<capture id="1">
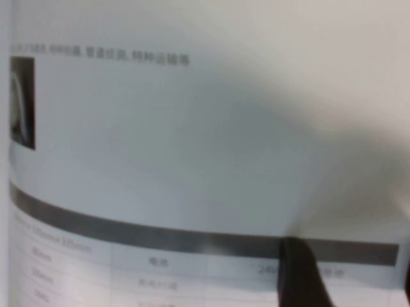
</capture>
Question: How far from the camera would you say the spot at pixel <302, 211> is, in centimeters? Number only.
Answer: 11.8

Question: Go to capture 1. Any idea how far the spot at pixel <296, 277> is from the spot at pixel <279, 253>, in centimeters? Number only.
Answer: 2.9

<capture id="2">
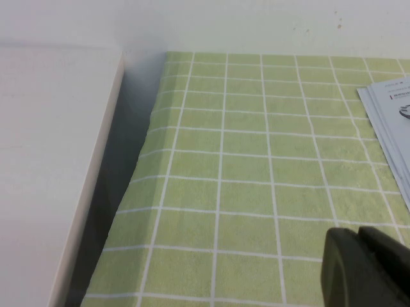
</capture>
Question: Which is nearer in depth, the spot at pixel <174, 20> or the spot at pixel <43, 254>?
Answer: spot at pixel <43, 254>

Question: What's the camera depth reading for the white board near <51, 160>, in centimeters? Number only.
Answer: 39.4

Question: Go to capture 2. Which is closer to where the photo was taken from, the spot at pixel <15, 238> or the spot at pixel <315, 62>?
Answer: spot at pixel <15, 238>

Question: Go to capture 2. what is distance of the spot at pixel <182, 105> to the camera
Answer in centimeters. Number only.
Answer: 47.3

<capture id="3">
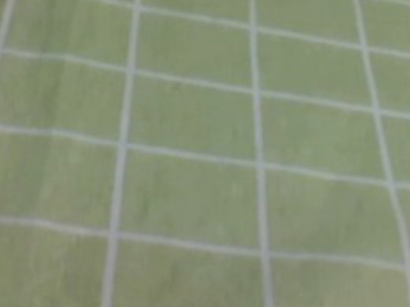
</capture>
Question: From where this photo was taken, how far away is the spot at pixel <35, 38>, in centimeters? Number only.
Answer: 36.2

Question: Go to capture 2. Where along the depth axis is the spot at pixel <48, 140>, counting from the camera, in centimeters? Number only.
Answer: 42.0

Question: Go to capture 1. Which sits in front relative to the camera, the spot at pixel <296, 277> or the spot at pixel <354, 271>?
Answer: spot at pixel <296, 277>

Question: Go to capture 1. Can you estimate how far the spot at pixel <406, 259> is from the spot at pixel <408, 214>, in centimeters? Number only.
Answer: 1.4

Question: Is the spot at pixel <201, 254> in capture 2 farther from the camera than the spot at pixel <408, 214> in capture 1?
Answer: yes

